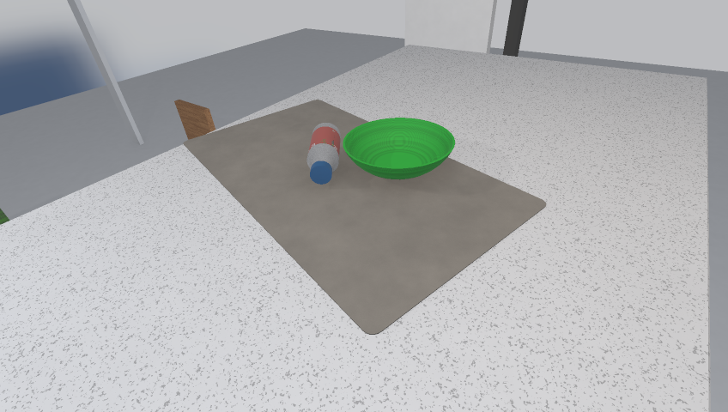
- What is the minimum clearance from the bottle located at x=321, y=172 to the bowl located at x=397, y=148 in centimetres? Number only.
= 1.3
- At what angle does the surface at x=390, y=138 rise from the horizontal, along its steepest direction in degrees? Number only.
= 44
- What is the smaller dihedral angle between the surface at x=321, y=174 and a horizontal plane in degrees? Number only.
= 90
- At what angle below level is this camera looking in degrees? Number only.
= 36
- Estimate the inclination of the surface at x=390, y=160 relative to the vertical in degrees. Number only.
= 90
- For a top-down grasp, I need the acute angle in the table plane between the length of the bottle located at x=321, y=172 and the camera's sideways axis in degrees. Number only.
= 89
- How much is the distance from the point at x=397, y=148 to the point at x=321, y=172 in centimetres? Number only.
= 15.1
